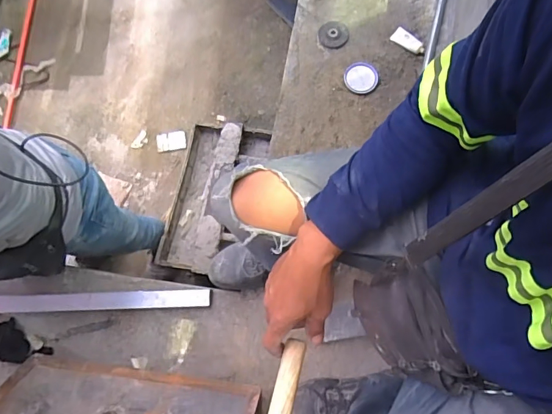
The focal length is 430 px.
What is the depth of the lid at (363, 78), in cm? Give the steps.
Edge pixels: (343, 78), (379, 78)
Actual size ≈ 10.1 cm
Apparent size = 379 - 343 = 36 px
Distance from the camera = focal length · actual size / apparent size = 430 · 10.1 / 36 = 120.6 cm
